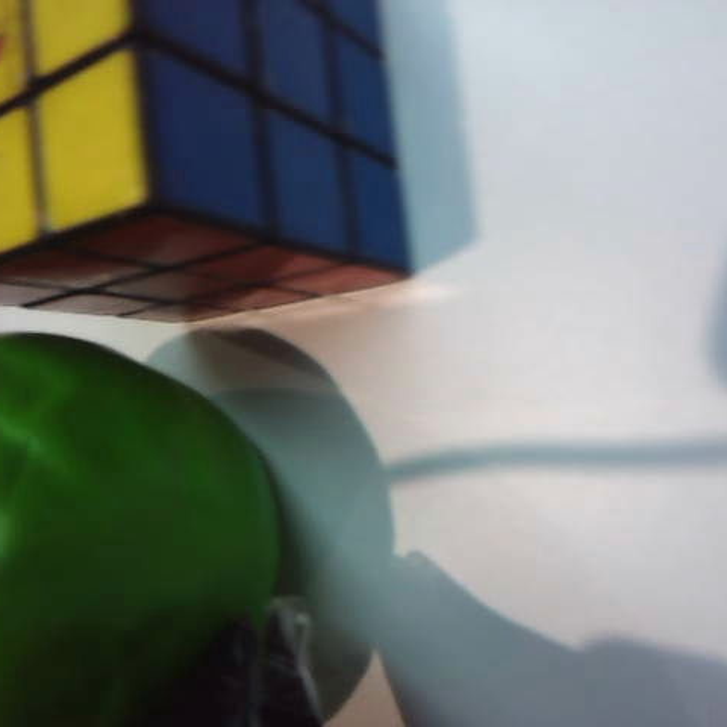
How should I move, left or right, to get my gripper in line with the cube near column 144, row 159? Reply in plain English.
Left!

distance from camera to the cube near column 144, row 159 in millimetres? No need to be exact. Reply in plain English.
The depth is 72 millimeters.

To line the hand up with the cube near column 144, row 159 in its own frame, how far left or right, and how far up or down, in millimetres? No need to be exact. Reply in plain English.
Go 10 millimeters to the left and 62 millimeters up.

